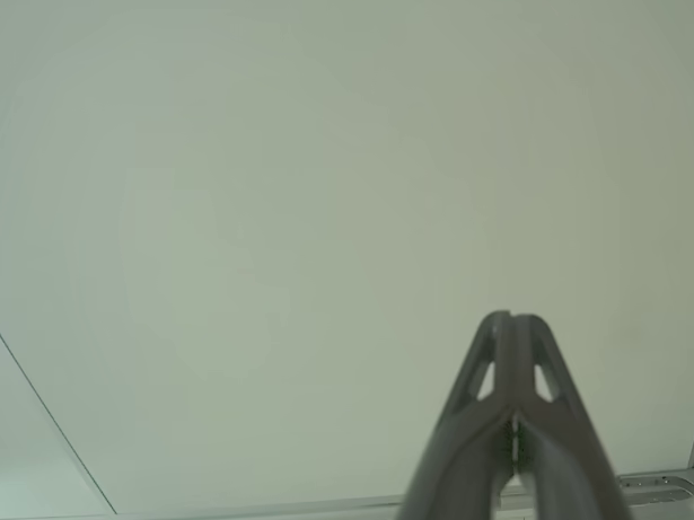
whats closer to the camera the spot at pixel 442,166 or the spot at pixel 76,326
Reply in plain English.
The spot at pixel 442,166 is nearer the lens.

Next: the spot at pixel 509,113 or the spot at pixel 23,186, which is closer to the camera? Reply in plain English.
The spot at pixel 509,113.

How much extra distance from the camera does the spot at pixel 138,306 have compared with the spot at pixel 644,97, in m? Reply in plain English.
About 0.289 meters.

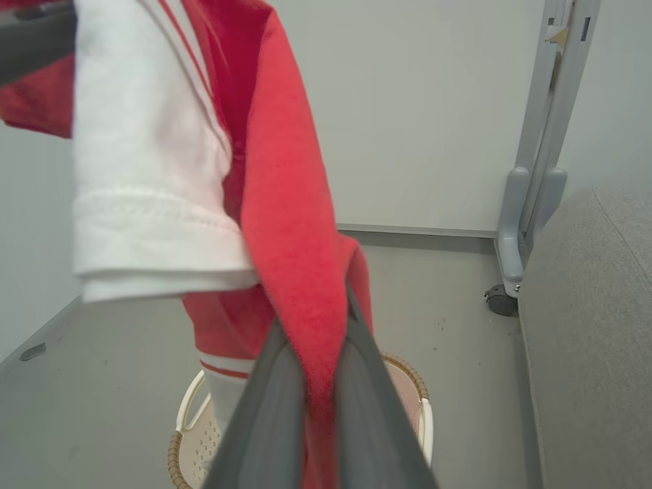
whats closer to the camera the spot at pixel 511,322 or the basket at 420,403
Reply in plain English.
The basket at 420,403 is nearer the lens.

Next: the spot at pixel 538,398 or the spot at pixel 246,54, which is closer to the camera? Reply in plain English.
The spot at pixel 246,54.

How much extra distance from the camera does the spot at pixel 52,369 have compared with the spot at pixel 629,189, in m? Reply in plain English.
About 0.301 meters.

